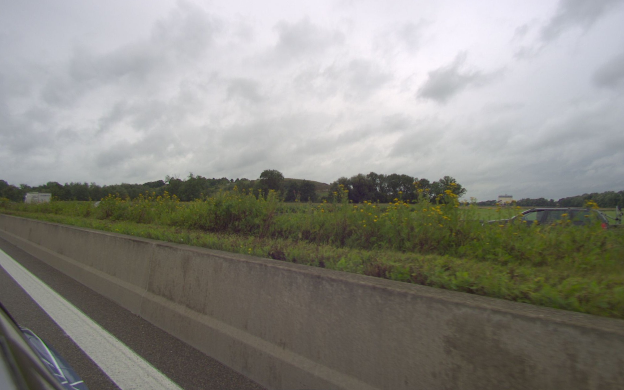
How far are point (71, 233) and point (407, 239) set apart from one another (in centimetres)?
675

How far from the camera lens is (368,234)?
14.7ft

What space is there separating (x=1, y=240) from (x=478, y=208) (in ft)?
56.0

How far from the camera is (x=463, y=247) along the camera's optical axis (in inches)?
137

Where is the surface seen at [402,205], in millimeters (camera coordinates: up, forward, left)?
(-164, 4670, -1370)

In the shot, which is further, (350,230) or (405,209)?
(350,230)

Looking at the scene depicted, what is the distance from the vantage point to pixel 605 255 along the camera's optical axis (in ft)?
8.86

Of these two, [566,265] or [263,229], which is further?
[263,229]

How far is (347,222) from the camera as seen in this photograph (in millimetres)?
4742

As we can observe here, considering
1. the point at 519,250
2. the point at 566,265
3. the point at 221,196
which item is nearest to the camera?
the point at 566,265

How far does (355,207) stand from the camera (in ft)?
16.1

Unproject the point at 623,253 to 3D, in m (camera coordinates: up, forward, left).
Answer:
(-0.47, 2.67, -2.61)

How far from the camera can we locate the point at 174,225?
742 cm

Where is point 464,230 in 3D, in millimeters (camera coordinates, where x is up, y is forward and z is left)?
(-383, 3449, -1679)

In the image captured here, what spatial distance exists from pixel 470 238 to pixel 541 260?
757 millimetres

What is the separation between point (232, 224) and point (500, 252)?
14.9ft

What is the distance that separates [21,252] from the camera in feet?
31.6

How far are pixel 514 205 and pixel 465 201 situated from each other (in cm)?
73

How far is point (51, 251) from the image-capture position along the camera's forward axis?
7.70 metres

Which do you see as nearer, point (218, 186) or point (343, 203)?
point (343, 203)

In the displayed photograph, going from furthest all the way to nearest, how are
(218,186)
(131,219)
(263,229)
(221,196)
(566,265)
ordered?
(131,219), (221,196), (218,186), (263,229), (566,265)

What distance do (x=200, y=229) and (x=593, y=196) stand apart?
6058 millimetres

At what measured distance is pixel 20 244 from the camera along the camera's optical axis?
33.5 feet
